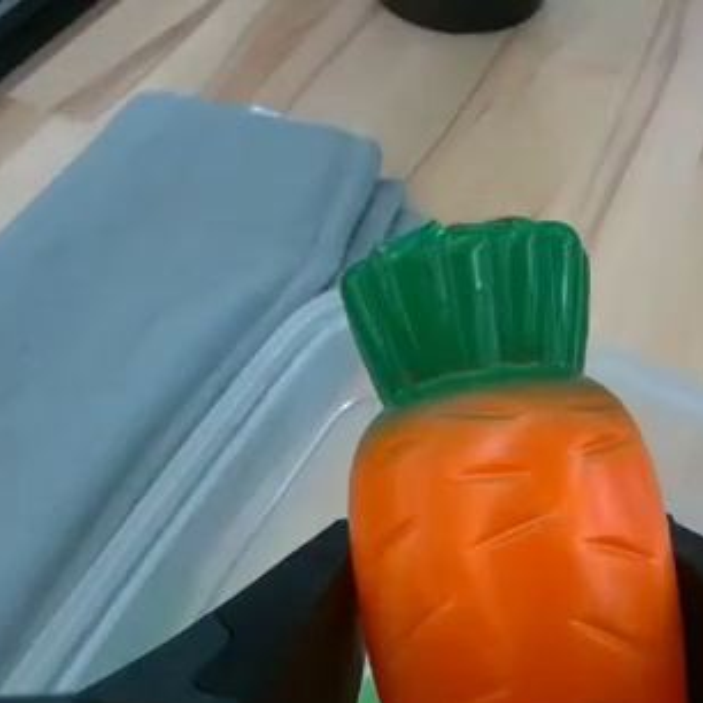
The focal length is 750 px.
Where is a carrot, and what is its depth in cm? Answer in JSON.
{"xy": [515, 573], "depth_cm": 7.6}
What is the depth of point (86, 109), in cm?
29.9
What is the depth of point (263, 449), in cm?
21.3
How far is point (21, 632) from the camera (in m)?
0.164
